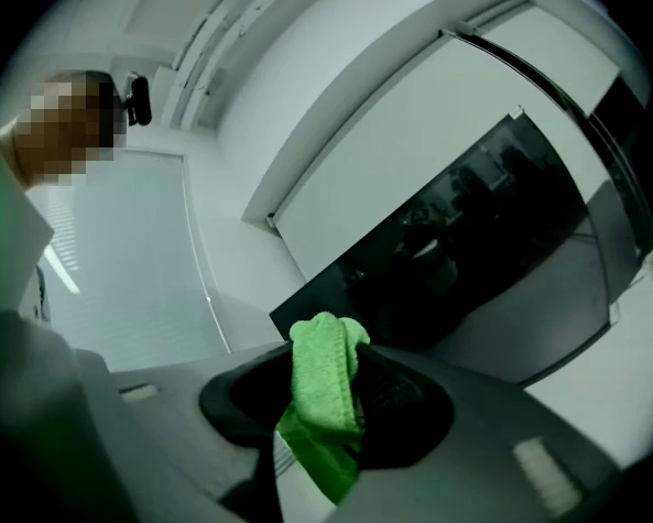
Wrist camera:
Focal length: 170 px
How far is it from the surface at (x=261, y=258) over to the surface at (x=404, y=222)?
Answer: 0.720 metres
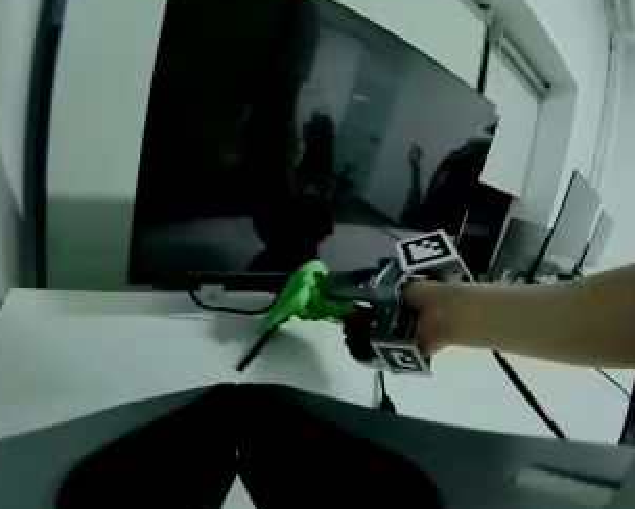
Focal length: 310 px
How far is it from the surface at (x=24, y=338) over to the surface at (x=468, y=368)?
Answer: 0.718 metres
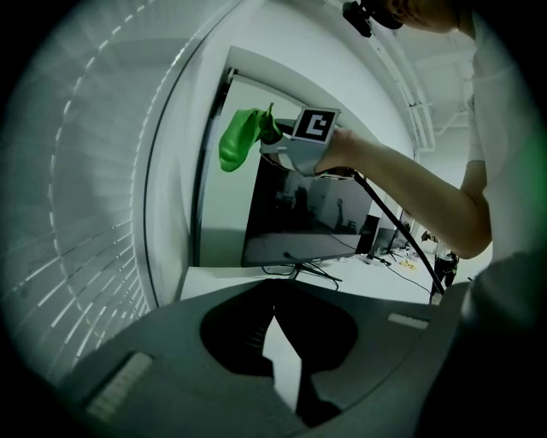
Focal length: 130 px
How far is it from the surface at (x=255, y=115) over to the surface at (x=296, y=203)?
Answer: 0.259 metres
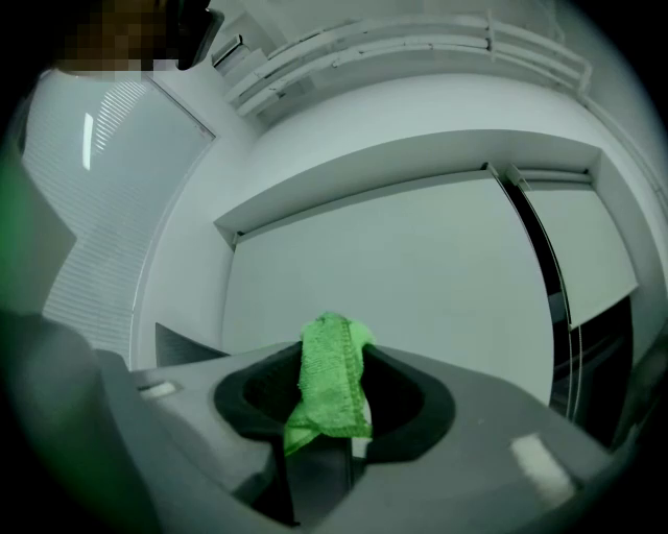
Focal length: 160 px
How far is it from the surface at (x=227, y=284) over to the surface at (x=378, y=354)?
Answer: 0.982 metres
